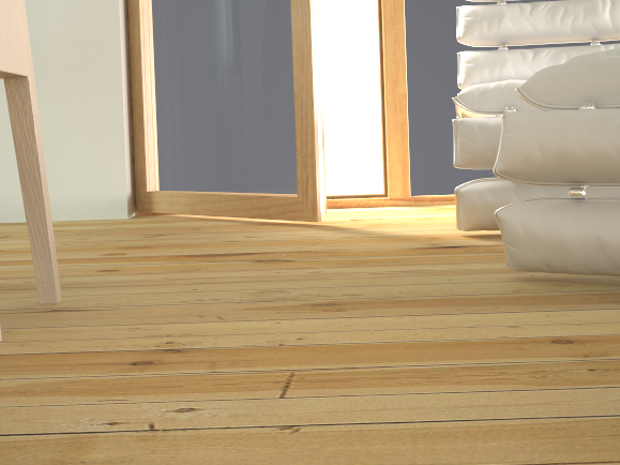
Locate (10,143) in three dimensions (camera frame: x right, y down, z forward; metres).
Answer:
(-1.06, -0.32, 3.33)

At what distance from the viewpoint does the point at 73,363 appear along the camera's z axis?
3.89ft

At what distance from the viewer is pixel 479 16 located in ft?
9.68

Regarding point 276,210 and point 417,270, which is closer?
point 417,270

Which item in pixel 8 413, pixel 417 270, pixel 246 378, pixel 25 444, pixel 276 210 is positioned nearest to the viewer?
pixel 25 444

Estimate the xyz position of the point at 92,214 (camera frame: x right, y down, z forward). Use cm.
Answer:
(-77, -6, 335)

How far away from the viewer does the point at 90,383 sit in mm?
1088

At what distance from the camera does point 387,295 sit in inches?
63.0

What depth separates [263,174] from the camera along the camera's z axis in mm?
2971

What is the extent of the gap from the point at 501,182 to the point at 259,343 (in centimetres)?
128

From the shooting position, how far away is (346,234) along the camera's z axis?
8.49ft

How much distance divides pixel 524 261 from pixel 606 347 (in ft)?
1.70

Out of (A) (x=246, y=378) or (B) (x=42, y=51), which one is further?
(B) (x=42, y=51)

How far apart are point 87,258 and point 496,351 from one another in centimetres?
131

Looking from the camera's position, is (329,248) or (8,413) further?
(329,248)

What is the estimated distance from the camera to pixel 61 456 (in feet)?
2.75

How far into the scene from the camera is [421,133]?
346cm

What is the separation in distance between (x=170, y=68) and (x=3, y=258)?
118 centimetres

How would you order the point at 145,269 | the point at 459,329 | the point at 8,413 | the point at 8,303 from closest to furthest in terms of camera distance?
the point at 8,413 → the point at 459,329 → the point at 8,303 → the point at 145,269

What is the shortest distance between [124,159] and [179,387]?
2.37 metres

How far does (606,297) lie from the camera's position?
151cm

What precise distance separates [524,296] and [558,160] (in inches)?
9.6

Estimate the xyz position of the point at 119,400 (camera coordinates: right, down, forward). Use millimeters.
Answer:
(-201, 176, 1013)
